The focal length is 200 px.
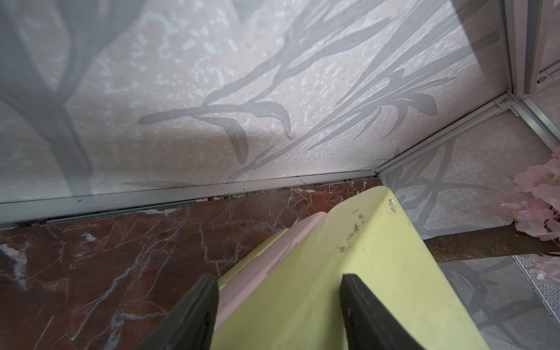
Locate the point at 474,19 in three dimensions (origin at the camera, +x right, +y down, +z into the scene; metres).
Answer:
(0.239, -0.178, 0.239)

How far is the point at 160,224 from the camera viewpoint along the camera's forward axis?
0.891 feet

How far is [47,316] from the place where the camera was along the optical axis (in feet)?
0.616

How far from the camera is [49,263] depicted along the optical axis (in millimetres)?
203

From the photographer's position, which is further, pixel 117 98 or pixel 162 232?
pixel 162 232

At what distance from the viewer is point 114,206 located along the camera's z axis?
26.5 centimetres

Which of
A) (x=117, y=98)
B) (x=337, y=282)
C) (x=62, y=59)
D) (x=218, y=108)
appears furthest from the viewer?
(x=218, y=108)

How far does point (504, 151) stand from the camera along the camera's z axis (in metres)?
0.518

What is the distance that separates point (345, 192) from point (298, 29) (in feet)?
1.456

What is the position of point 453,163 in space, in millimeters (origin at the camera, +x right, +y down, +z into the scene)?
(537, -30, 599)

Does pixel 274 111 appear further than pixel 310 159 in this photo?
No

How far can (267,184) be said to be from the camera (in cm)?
42.6

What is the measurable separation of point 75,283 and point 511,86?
870mm

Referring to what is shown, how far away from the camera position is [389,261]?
0.446ft

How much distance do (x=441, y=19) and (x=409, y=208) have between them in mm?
622

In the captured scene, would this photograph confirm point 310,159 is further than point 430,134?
No

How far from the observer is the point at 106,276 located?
221 mm

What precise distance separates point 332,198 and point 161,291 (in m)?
0.392

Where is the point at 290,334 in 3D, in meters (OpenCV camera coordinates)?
(0.005, 0.062, 0.081)

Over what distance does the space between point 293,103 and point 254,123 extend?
0.057m

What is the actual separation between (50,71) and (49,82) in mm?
10

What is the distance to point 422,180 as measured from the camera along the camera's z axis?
0.665 metres

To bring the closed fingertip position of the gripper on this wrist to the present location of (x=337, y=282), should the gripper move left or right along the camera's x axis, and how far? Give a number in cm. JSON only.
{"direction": "right", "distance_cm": 3.0}

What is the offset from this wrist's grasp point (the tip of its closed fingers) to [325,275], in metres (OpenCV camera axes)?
(0.025, 0.000, 0.010)

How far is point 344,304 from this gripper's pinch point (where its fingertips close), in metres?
0.031

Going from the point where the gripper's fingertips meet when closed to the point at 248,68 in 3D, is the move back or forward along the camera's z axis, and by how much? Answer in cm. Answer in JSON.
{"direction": "forward", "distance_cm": 9.3}

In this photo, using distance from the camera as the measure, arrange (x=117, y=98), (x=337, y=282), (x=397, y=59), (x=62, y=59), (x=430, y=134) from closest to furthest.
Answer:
(x=337, y=282)
(x=62, y=59)
(x=117, y=98)
(x=397, y=59)
(x=430, y=134)
